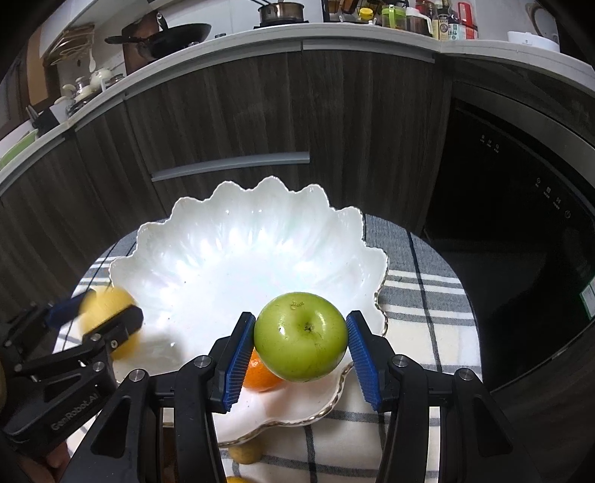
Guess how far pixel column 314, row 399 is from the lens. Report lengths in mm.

120 mm

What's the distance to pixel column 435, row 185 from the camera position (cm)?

63.8 cm

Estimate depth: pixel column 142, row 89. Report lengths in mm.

493 mm

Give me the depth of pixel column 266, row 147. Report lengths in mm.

654 mm

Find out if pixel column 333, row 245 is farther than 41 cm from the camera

no

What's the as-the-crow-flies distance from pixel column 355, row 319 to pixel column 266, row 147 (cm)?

64.9 cm

